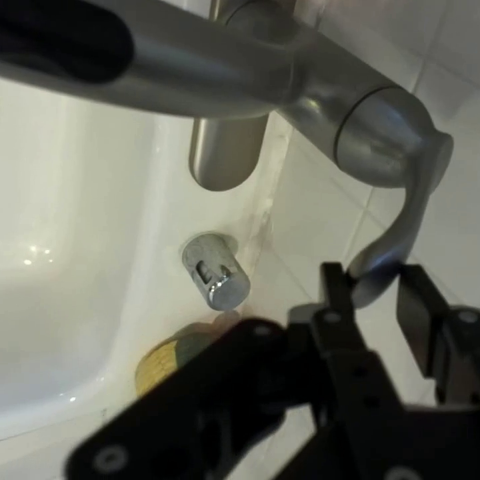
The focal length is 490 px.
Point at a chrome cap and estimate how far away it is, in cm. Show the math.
Location: (216, 273)
Opposite edges: (194, 238), (237, 305)
Size in the image = sqrt((237 - 194)^2 + (305 - 238)^2) = 80 px
Actual size ≈ 7.6 cm
Distance = focal length * actual size / size in the image = 490 * 7.6 / 80 = 46.5 cm
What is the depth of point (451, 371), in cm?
12.1
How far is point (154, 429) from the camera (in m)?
0.09
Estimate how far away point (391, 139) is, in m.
0.22
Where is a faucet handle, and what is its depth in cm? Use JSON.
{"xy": [415, 207], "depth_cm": 19.3}
